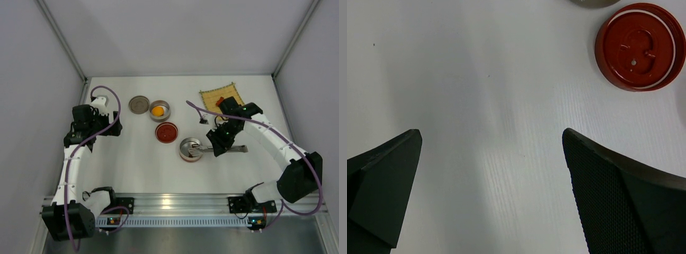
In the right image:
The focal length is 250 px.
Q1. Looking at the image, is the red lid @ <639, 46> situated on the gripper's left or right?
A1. Right for the red lid @ <639, 46>.

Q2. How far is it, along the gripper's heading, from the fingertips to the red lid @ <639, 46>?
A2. 0.192 metres or so.

